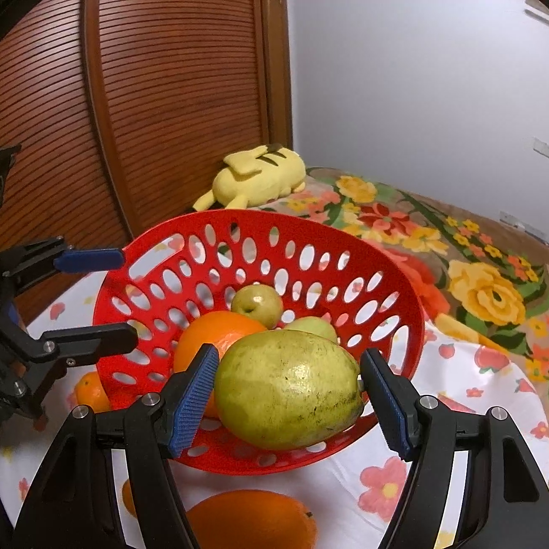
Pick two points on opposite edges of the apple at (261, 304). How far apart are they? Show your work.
Real size ≈ 4.5 cm
Edge pixels: (237, 292), (281, 314)
Apparent size = sqrt((281 - 237)^2 + (314 - 292)^2) = 49 px
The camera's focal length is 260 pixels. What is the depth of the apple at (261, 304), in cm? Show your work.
Depth = focal length * real size / apparent size = 260 * 4.5 / 49 = 23.9 cm
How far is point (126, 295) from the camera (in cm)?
19.4
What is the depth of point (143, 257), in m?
0.36
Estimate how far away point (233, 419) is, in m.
0.09
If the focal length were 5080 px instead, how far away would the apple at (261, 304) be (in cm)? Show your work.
Depth = focal length * real size / apparent size = 5080 * 4.5 / 49 = 466.5 cm
